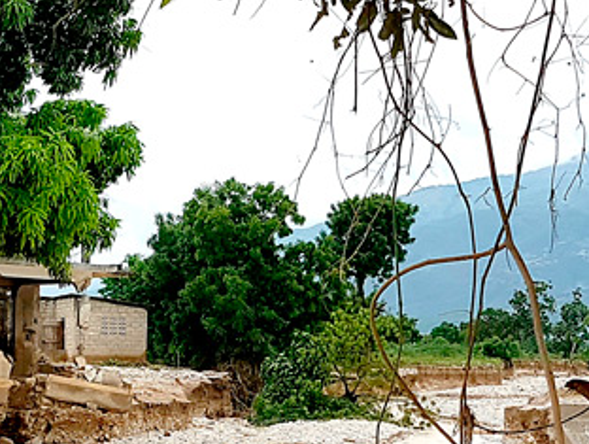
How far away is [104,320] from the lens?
2670 centimetres

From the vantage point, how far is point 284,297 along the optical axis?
25.7 metres

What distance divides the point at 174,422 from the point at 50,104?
11.1 metres

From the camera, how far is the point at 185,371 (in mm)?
24513

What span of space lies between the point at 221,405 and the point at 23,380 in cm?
744

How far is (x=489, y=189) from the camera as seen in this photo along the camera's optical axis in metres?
2.23

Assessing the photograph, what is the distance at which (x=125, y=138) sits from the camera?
1165cm

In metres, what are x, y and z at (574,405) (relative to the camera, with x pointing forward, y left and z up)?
(12.87, -3.74, -2.47)

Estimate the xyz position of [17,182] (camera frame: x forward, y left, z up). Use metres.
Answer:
(9.68, 2.85, 0.41)

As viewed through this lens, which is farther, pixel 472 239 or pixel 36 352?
pixel 36 352

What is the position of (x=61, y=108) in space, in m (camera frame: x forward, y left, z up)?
(10.78, 2.65, 1.27)

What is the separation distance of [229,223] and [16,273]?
28.7 feet

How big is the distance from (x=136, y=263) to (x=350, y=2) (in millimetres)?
26313

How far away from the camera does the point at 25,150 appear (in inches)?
374

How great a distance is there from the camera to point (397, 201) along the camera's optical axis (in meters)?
2.37

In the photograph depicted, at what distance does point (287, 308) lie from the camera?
25.7 m

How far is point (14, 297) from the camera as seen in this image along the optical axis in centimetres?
1874

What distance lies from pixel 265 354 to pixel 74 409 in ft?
27.5

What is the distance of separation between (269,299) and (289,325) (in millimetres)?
914

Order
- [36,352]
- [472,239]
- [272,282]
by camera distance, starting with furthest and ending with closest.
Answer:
[272,282] > [36,352] > [472,239]

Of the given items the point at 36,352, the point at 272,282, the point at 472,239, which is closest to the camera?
the point at 472,239

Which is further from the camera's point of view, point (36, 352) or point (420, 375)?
point (420, 375)
